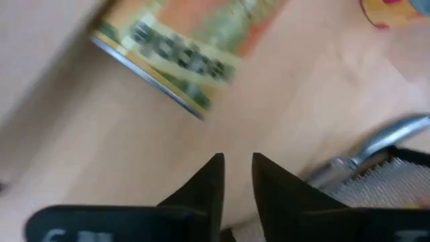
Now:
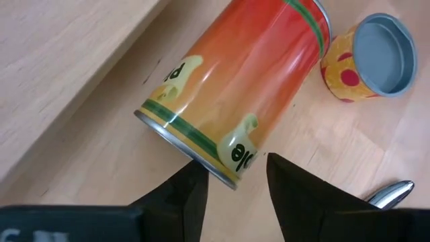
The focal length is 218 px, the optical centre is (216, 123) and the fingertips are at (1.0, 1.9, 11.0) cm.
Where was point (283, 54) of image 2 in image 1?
out of view
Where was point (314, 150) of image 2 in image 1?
[340, 74]
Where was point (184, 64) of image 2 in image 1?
out of view
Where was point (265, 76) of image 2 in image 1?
out of view
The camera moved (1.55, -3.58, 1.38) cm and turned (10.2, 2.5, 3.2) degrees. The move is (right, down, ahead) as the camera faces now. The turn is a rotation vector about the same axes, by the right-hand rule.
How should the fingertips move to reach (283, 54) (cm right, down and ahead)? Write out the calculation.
Same point in image 1: out of view, so can't triangulate
Estimated depth ≈ 9.7 cm
Right of the camera = (x - centre x) · depth / focal length = (283 - 216) · 9.7 / 218 = 3.0 cm
Down from the camera = (y - centre y) · depth / focal length = (54 - 123) · 9.7 / 218 = -3.1 cm
From the fingertips = (right, down, depth) - fingertips = (3.0, -3.1, 9.7) - (1.0, 1.9, 11.0) = (2.0, -5.0, -1.3) cm
Between the fingers? no
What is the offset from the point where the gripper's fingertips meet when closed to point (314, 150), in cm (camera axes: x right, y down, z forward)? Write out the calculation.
Same point in image 1: (340, 74)
Lens distortion: small
With the camera's turn undone = (340, 74) rotated by (-10.2, -2.5, -3.2) degrees = (323, 108)
Disparity in y = 108 - 150 = -42 px
Pixels from centre = 108 - 123 = -15 px
Depth = (focal length · move down - pixels from centre · move ahead) / disparity = (218 · (-3.58) - (-15) · 1.38) / (-42) = (-780.44 - (-20.7)) / (-42) = -759.74 / (-42) = 18.1 cm
Right of the camera = (x - centre x) · depth / focal length = (314 - 216) · 18.1 / 218 = 8.1 cm
Down from the camera = (y - centre y) · depth / focal length = (150 - 123) · 18.1 / 218 = 2.2 cm
From the fingertips = (right, down, depth) - fingertips = (8.1, 2.2, 18.1) - (1.0, 1.9, 11.0) = (7.1, 0.3, 7.1) cm
Between the fingers? no
